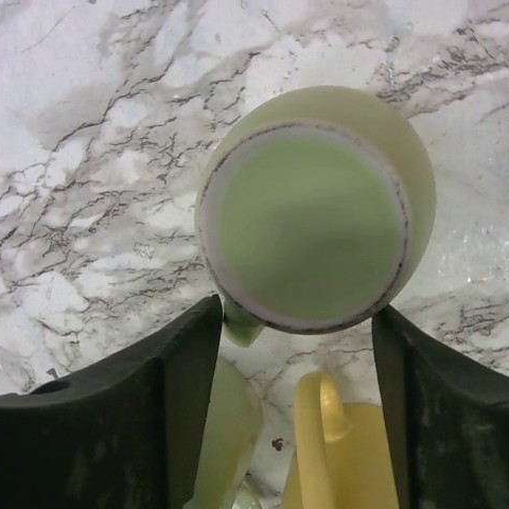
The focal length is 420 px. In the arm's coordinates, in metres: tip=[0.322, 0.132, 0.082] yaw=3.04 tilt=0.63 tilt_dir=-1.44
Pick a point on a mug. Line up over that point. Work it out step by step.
Mug: pixel (317, 198)
Spot straight below the gripper: (324, 261)
Error right in the picture ≈ 0.013 m
Error up in the picture ≈ 0.045 m
Picture right, in the arm's axes = (cos(yaw), sin(yaw)) = (cos(3.04), sin(3.04)) = (-0.995, 0.101)
Picture up, in the arm's axes = (-sin(yaw), cos(yaw)) = (-0.101, -0.995)
Move = error right * picture right + error up * picture up = 0.013 * (-0.995, 0.101) + 0.045 * (-0.101, -0.995) = (-0.017, -0.043) m
Goal = tip + move = (0.322, 0.132) + (-0.017, -0.043) = (0.305, 0.089) m
Length of the move = sqrt((-0.017)^2 + (-0.043)^2) = 0.046 m
Lined up already (within 0.02 m)? 0.046 >= 0.02, so no
